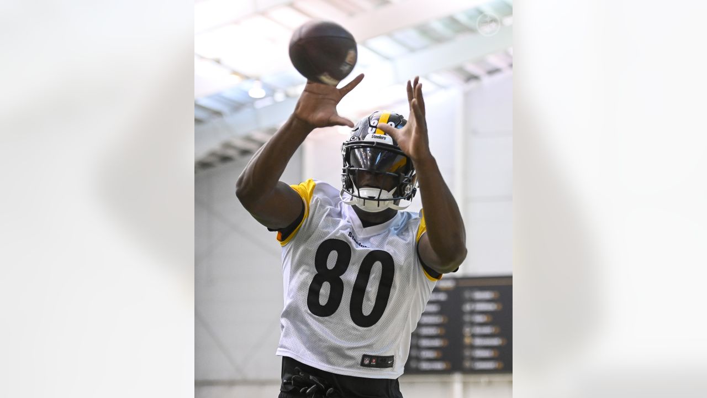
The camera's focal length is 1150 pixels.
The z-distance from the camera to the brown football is 3.30 m.
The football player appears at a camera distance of 3.47 m.
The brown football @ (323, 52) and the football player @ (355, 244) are 0.59 m apart.
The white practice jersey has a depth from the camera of 3.41 m.
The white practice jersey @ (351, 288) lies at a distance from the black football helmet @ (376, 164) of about 0.37 m.
